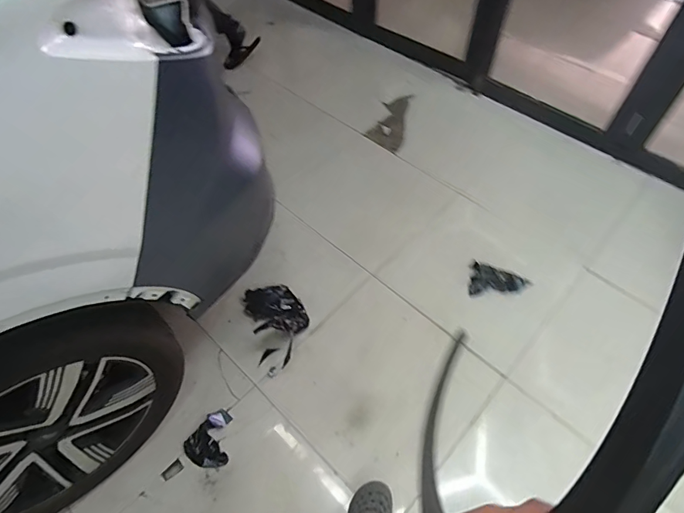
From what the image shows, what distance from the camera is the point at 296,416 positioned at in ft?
4.603

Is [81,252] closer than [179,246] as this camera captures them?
Yes

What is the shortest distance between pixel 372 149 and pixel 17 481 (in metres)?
1.781

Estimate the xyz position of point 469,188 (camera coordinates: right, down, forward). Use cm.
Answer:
(59.8, -32.1, 196.5)

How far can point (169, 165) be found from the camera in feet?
2.644

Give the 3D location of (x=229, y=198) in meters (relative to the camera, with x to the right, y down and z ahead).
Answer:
(-0.263, -0.138, 0.997)

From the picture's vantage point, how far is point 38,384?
925mm

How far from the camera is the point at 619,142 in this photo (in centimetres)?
186.6

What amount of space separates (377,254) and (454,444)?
0.754 metres

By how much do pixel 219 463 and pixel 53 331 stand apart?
72.4cm

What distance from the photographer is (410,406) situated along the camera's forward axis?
4.468 ft

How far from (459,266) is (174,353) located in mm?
1088

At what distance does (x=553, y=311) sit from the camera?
1.522 metres

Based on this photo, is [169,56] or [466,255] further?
[466,255]

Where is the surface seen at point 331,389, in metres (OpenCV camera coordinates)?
(-0.034, 0.447, 1.439)

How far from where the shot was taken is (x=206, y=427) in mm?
1387

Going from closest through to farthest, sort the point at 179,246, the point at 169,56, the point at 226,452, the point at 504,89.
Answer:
the point at 169,56 < the point at 179,246 < the point at 226,452 < the point at 504,89

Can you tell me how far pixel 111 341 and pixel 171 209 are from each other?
372 mm

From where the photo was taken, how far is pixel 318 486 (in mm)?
1286

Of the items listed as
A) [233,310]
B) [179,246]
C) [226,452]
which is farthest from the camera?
[233,310]

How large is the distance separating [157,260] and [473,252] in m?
1.242

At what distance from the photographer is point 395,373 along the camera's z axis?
1.430 meters

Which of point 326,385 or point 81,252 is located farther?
point 326,385
